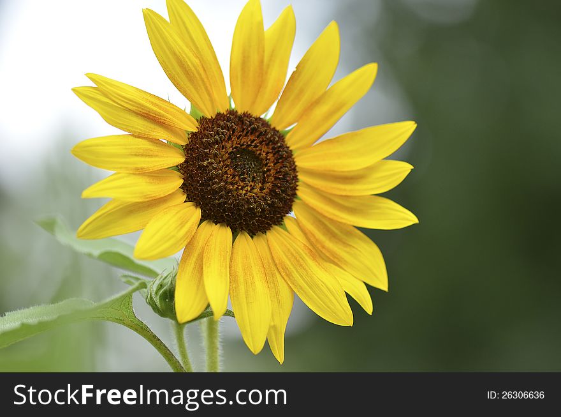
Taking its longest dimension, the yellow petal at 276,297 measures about 41mm.
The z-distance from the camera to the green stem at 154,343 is 273mm.
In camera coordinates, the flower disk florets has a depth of 307mm.
